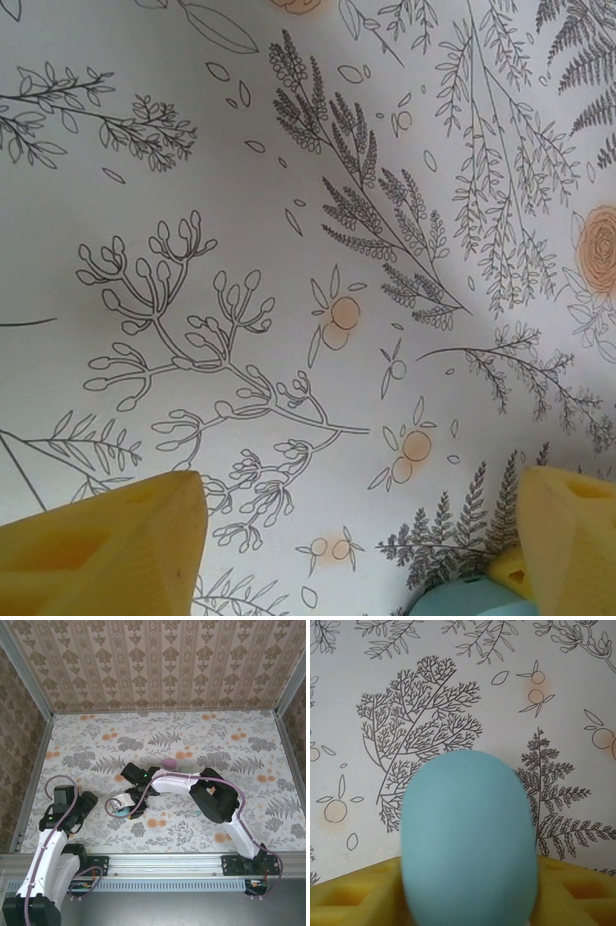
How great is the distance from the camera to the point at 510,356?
19.5 cm

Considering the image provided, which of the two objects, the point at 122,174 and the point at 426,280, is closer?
the point at 122,174

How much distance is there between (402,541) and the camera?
7.03 inches

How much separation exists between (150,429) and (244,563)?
0.053 meters

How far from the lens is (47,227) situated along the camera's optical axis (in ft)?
0.409

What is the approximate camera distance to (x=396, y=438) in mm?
174

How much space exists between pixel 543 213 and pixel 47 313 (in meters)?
0.180

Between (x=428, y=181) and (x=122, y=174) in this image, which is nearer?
(x=122, y=174)

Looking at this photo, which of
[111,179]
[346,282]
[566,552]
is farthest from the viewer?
[346,282]

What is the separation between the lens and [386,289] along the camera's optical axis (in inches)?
6.60

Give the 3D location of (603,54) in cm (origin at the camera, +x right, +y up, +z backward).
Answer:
(13.0, 11.2, -20.7)

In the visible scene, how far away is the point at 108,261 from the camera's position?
0.429 ft

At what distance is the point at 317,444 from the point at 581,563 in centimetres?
9.8

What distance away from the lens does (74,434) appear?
13.0 cm

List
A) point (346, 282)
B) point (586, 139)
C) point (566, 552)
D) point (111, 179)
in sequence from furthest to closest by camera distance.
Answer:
1. point (586, 139)
2. point (346, 282)
3. point (111, 179)
4. point (566, 552)

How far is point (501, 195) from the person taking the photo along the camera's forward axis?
0.187 metres

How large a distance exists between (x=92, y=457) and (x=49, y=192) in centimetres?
6.7

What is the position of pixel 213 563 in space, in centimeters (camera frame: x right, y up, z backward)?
(-2.7, -7.5, -14.8)

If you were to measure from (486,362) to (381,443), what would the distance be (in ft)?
0.179

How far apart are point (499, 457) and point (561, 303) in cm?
7.1

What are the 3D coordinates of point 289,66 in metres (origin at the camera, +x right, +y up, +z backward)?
(-0.005, 0.071, -0.147)

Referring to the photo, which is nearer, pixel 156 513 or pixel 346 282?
pixel 156 513

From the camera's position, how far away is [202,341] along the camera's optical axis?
0.142m
